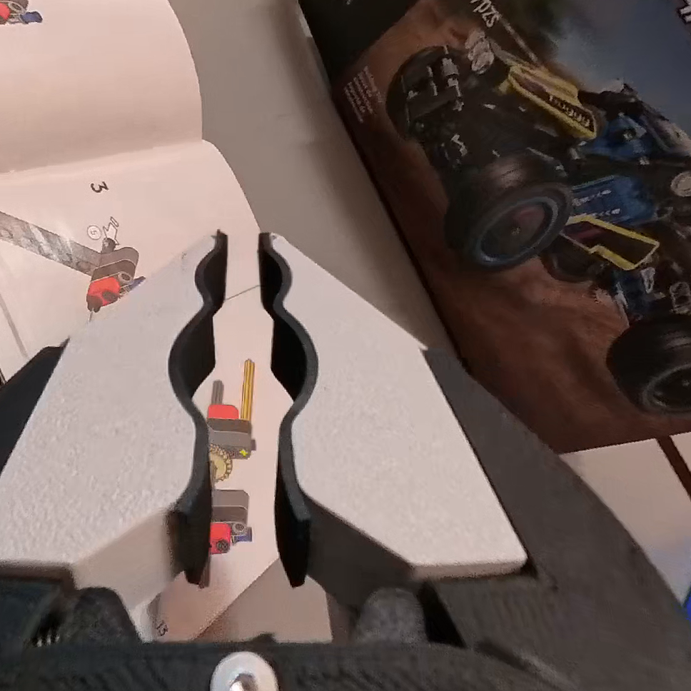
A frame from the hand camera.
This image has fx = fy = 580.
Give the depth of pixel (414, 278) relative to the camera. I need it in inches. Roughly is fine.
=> 11 inches, roughly.
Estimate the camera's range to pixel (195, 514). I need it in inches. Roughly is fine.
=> Approximately 3 inches.
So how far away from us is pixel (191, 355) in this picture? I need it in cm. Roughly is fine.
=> Close to 10 centimeters.
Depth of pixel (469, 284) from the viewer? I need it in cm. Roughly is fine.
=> 26 centimeters or so.
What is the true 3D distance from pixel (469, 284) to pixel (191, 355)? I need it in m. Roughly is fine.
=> approx 0.18 meters
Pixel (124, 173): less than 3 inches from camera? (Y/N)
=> N
